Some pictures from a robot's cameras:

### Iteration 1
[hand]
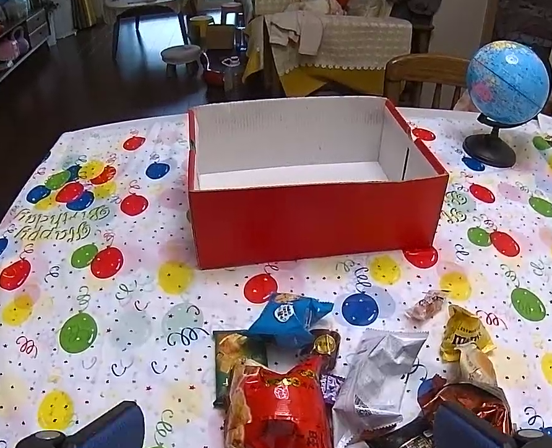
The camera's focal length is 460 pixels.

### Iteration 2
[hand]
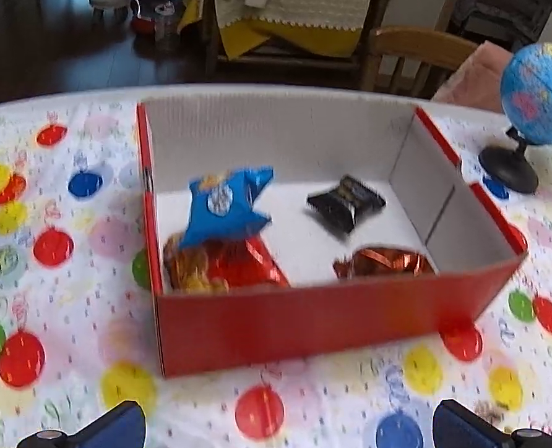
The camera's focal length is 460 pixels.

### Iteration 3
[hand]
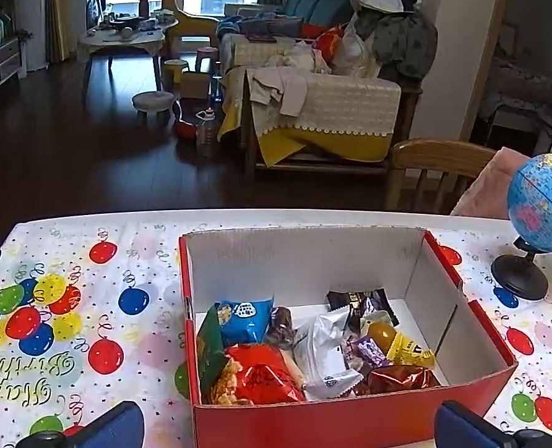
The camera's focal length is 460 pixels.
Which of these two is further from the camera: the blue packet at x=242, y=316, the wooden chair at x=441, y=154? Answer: the wooden chair
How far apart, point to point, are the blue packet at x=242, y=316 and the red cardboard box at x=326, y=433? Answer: 160 mm
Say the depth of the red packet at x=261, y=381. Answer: 392 mm
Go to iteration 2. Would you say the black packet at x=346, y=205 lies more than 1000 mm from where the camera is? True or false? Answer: false
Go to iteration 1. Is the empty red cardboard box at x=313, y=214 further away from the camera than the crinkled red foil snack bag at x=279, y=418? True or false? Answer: true
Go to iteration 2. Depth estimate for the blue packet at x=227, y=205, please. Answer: 316 mm
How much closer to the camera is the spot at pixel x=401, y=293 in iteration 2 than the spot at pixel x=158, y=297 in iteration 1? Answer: 194 mm
